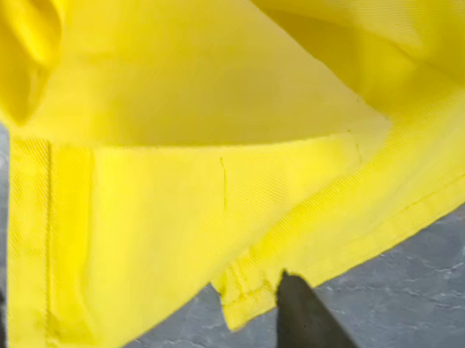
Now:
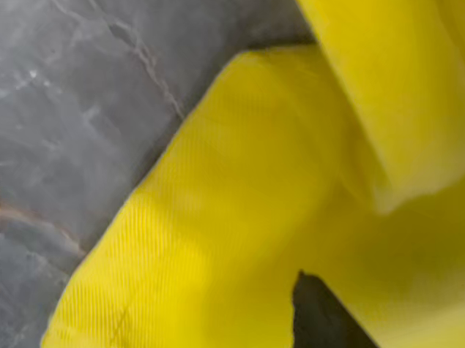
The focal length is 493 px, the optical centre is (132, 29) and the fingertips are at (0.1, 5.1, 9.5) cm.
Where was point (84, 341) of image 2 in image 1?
[31, 347]
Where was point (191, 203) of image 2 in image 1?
[44, 211]
